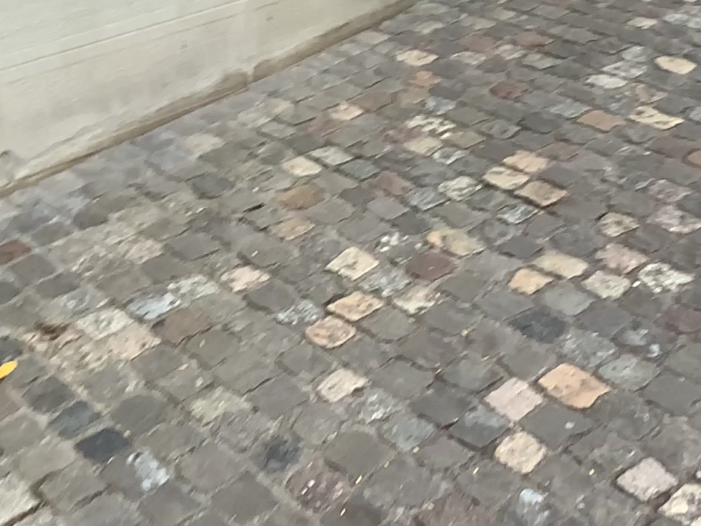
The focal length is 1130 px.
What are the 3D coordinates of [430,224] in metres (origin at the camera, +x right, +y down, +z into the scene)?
(0.18, -0.09, 2.57)

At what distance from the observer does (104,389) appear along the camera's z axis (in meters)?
2.10

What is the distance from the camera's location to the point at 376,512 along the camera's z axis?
5.96 ft

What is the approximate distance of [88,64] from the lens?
2828mm

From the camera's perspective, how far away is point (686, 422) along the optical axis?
199 centimetres

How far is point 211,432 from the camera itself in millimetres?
1992

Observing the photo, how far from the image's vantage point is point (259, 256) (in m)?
2.48

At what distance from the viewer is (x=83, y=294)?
238 centimetres

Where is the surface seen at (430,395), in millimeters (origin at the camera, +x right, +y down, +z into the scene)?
(145, 243, 2068)

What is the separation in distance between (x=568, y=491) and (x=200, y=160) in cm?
142

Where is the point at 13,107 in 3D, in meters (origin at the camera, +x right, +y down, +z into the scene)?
(-0.81, -0.37, 2.70)

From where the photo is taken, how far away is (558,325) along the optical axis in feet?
7.34

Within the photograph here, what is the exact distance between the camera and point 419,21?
3.60m
